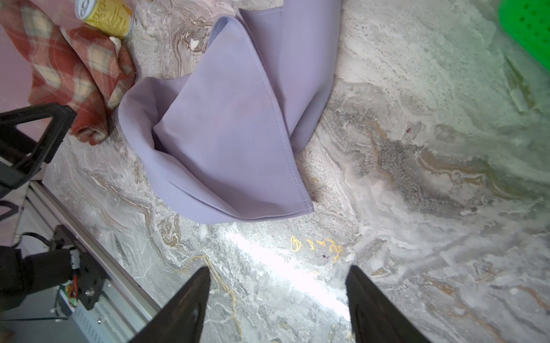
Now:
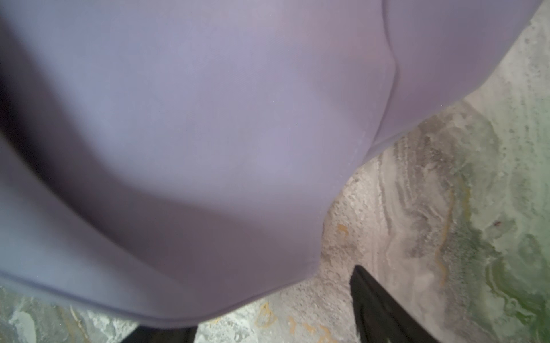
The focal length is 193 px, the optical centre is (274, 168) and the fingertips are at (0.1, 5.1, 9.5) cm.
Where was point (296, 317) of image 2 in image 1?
[311, 239]
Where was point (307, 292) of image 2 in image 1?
[311, 221]
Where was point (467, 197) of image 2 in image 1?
[378, 127]
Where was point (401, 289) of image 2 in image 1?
[365, 198]
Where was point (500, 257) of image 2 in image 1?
[425, 148]
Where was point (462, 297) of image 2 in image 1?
[411, 185]
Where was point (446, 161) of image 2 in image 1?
[354, 116]
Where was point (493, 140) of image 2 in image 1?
[376, 89]
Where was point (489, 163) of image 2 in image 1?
[381, 101]
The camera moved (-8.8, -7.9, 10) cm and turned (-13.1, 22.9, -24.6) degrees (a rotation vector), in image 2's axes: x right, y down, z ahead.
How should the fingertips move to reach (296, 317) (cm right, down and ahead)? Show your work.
Same point in image 1: (311, 239)
Lens distortion: small
Without the rotation = (311, 239) rotated by (13.1, -22.9, 24.6) degrees = (212, 186)
Disparity in y = 186 - 317 = -131 px
Pixels from centre = 186 - 168 = 18 px
Depth = (focal length × move down - pixels from centre × move ahead) / disparity = (193 × (-7.9) - 18 × 10) / (-131) = (-1524.7 - 180) / (-131) = -1704.7 / (-131) = 13.0 cm
Right of the camera ≈ 1.4 cm
Down from the camera ≈ 9.4 cm
From the fingertips = (right, down, depth) - fingertips = (1.4, 9.4, 13.0) - (0.1, 5.1, 9.5) = (1.3, 4.3, 3.5) cm
Is that point where the fingertips would close? no
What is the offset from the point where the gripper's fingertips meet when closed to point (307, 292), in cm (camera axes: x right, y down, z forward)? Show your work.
Same point in image 1: (311, 221)
Lens distortion: small
Without the rotation = (311, 221) rotated by (13.1, -22.9, 24.6) degrees = (219, 171)
Disparity in y = 171 - 292 = -121 px
Pixels from centre = 171 - 168 = 3 px
Depth = (focal length × move down - pixels from centre × move ahead) / disparity = (193 × (-7.9) - 3 × 10) / (-121) = (-1524.7 - 30) / (-121) = -1554.7 / (-121) = 12.8 cm
Right of the camera ≈ 2.2 cm
Down from the camera ≈ 7.7 cm
From the fingertips = (right, down, depth) - fingertips = (2.2, 7.7, 12.8) - (0.1, 5.1, 9.5) = (2.1, 2.6, 3.3) cm
Is that point where the fingertips would close? no
